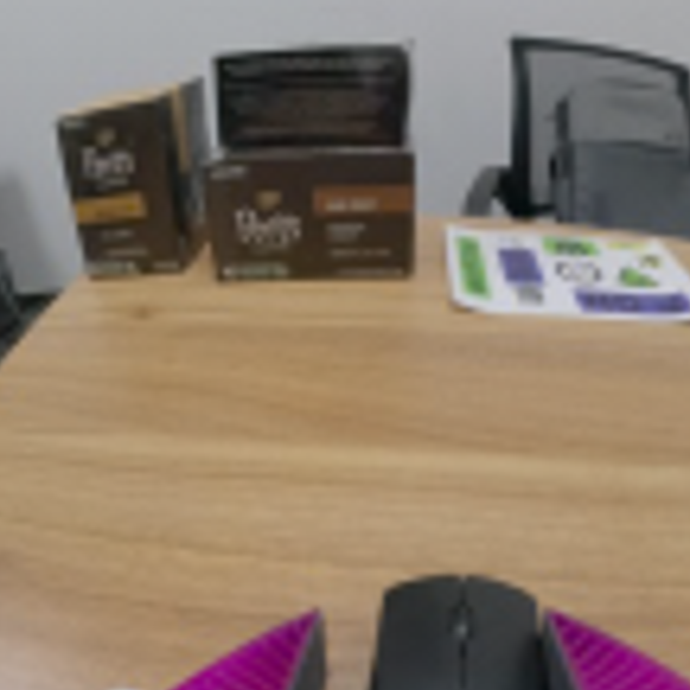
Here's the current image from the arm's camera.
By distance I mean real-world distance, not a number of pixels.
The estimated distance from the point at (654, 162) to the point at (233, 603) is 105.3 cm.
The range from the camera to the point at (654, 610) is 18.0 cm.
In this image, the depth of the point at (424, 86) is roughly 142.5 cm.
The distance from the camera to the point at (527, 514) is 22.8 cm.
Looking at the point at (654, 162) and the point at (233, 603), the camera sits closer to the point at (233, 603).
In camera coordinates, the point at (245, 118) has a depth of 36.0 cm.
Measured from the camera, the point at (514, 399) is 29.0 cm away.
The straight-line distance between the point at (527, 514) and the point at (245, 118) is 30.5 cm.
